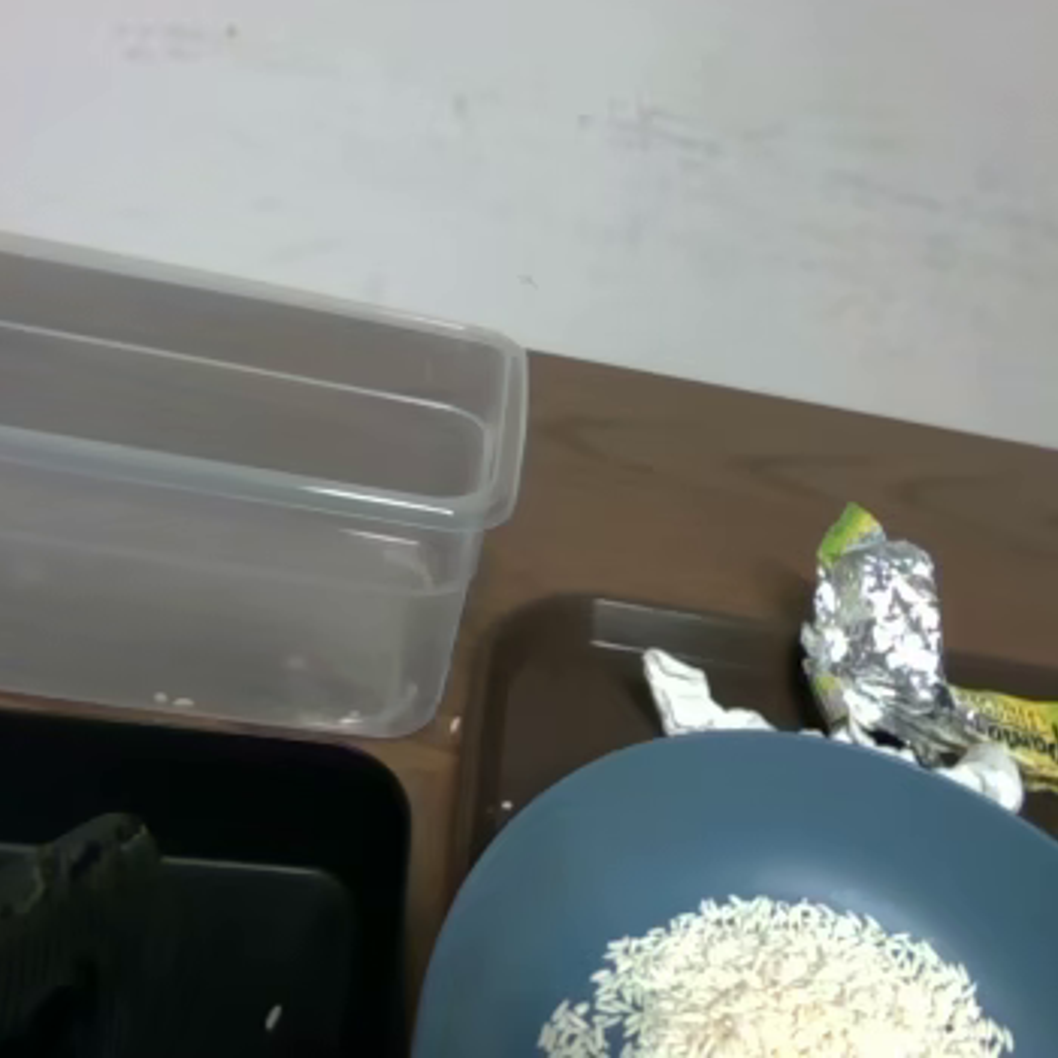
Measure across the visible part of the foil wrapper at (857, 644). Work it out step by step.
True span ≈ 5.4 cm
Opposite edges: (809, 659), (943, 619)
Span in the image = √((943 − 809)² + (659 − 619)²) = 140 px
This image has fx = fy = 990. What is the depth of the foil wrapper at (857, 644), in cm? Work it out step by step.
Depth = focal length × true span / span in the image = 990 × 5.4 / 140 = 38.2 cm
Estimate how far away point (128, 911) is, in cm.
9.3
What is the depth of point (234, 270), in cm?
57.6
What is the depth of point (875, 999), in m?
0.269
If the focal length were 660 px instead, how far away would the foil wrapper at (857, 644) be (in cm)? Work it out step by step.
Depth = focal length × true span / span in the image = 660 × 5.4 / 140 = 25.5 cm
